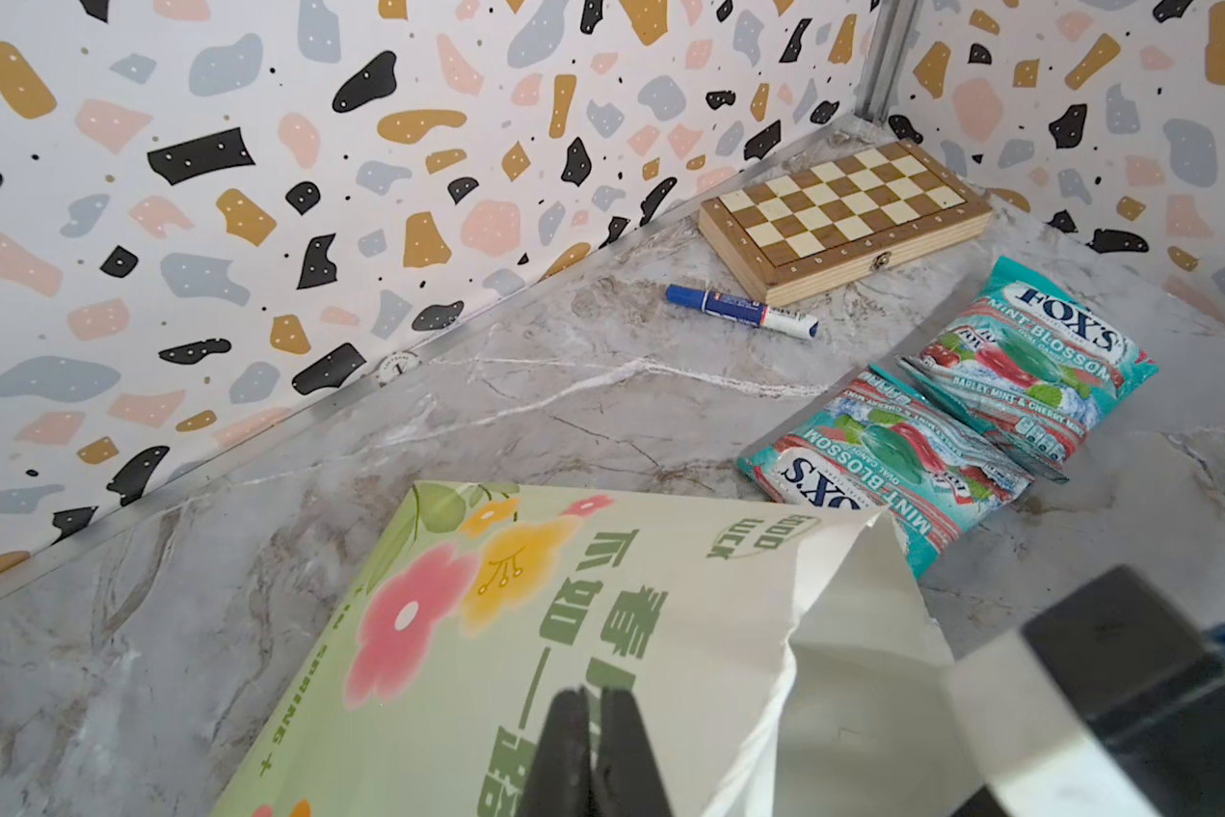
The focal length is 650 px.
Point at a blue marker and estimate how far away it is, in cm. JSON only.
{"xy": [727, 307], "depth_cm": 55.3}
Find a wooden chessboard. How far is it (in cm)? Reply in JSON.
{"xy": [868, 210], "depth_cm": 59.9}
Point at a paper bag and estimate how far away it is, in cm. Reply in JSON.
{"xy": [618, 601], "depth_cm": 17.4}
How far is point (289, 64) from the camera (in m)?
0.39
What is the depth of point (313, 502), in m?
0.47
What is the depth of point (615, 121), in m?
0.57
